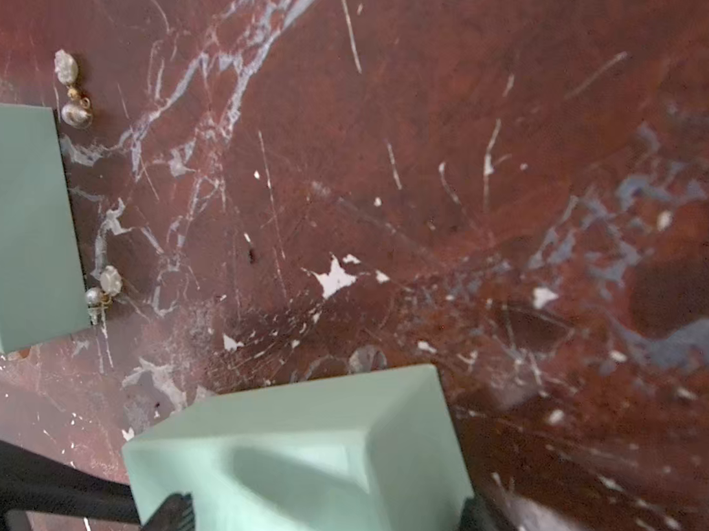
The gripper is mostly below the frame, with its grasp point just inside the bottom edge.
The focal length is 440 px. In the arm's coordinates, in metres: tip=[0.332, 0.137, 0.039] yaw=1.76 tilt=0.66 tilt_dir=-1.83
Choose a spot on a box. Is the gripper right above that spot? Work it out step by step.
Box: at (304, 480)
Where the gripper would land: (324, 512)
Gap right in the picture ≈ -0.001 m
Gap up in the picture ≈ 0.009 m
Picture right, in the arm's axes = (cos(yaw), sin(yaw)) = (cos(1.76), sin(1.76)) = (-0.188, 0.982)
Picture up, in the arm's axes = (-sin(yaw), cos(yaw)) = (-0.982, -0.188)
Move = gap right × picture right + gap up × picture up = -0.001 × (-0.188, 0.982) + 0.009 × (-0.982, -0.188) = (-0.009, -0.003) m
New position = tip + move = (0.332, 0.137) + (-0.009, -0.003) = (0.323, 0.134) m
Distance to move = √((-0.009)² + (-0.003)²) = 0.009 m
Lined up (within 0.02 m)? 0.009 < 0.02, so yes
